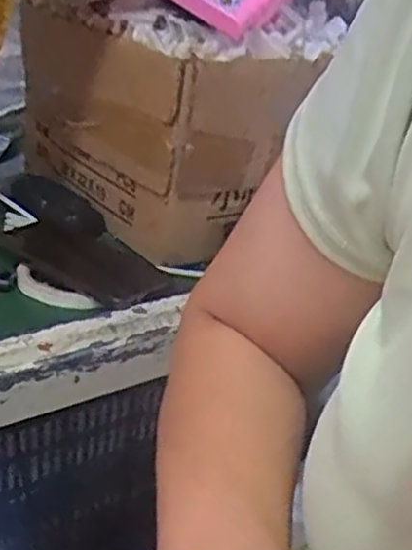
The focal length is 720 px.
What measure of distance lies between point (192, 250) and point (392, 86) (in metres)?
0.440

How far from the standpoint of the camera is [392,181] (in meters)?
0.288

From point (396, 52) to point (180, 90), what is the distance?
1.186 ft

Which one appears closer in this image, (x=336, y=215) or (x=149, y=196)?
(x=336, y=215)

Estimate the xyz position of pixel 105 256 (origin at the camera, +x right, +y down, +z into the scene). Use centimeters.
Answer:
(-10.6, -1.7, 76.6)

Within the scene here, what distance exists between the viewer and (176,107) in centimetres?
63.1

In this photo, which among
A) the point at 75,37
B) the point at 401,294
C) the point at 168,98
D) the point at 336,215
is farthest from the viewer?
the point at 75,37

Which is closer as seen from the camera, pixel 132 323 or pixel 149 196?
pixel 132 323

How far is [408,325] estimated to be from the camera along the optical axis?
0.907 feet

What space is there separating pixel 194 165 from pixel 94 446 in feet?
1.847

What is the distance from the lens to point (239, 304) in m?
0.391

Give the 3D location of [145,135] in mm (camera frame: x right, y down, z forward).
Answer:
(-56, -120, 672)

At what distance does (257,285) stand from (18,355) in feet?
0.707

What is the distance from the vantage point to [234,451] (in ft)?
1.080

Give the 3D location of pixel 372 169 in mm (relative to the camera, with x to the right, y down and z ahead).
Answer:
(63, -38, 297)

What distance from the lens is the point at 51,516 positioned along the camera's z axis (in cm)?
103.7

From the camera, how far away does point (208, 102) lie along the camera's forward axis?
0.644 meters

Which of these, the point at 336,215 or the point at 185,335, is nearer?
the point at 336,215

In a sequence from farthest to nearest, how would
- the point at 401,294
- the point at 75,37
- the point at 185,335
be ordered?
the point at 75,37 → the point at 185,335 → the point at 401,294

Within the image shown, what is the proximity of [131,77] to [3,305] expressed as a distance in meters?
0.231

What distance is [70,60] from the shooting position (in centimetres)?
81.7

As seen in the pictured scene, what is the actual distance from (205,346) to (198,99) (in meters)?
0.305

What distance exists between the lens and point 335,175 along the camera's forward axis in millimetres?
313
